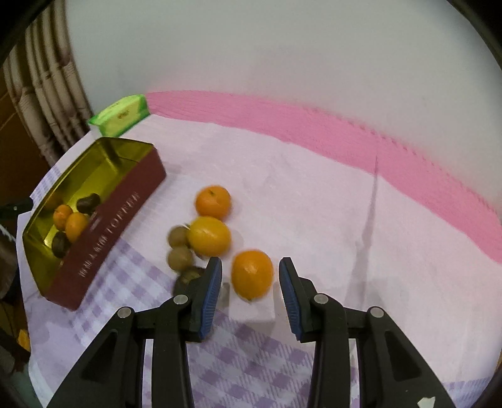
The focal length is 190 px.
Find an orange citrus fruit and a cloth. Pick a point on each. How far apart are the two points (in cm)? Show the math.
Orange citrus fruit: pixel (210, 238), depth ≈ 16.0 cm
Cloth: pixel (370, 244), depth ≈ 17.7 cm
Difference across the image ≈ 16.3 cm
Depth difference = 17.7 - 16.0 = 1.7 cm
Straight-line distance = sqrt(difference across the image^2 + depth difference^2) = sqrt(16.3^2 + 1.7^2) = 16.4 cm
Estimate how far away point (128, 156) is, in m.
0.262
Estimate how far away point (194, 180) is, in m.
0.240
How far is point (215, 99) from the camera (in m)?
0.396
